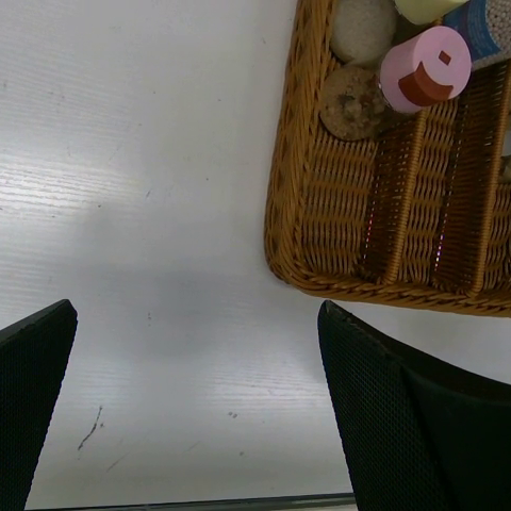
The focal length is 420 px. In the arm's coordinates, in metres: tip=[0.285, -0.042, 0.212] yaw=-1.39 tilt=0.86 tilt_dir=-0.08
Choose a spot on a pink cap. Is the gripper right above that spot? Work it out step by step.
Pink cap: at (425, 71)
Going straight down, the gripper lands at: (134, 264)
Error right in the picture ≈ 0.171 m
Error up in the picture ≈ 0.129 m
Picture right, in the arm's axes = (cos(yaw), sin(yaw)) = (cos(-1.39), sin(-1.39)) = (0.180, -0.984)
Picture up, in the arm's axes = (-sin(yaw), cos(yaw)) = (0.984, 0.180)
Move = error right × picture right + error up × picture up = 0.171 × (0.180, -0.984) + 0.129 × (0.984, 0.180) = (0.158, -0.145) m
Target = tip + move = (0.285, -0.042) + (0.158, -0.145) = (0.443, -0.187) m
Distance to move = √(0.158² + (-0.145)²) = 0.214 m
Lined up (within 0.02 m)? 0.214 ≥ 0.02, so no
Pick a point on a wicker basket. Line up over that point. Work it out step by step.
Wicker basket: at (404, 220)
Going straight down, the gripper lands at: (134, 264)
Error right in the picture ≈ 0.208 m
Error up in the picture ≈ 0.036 m
Picture right, in the arm's axes = (cos(yaw), sin(yaw)) = (cos(-1.39), sin(-1.39)) = (0.180, -0.984)
Picture up, in the arm's axes = (-sin(yaw), cos(yaw)) = (0.984, 0.180)
Move = error right × picture right + error up × picture up = 0.208 × (0.180, -0.984) + 0.036 × (0.984, 0.180) = (0.073, -0.198) m
Target = tip + move = (0.285, -0.042) + (0.073, -0.198) = (0.358, -0.240) m
Distance to move = √(0.073² + (-0.198)²) = 0.211 m
Lined up to begin with (within 0.02 m)? 0.211 ≥ 0.02, so no
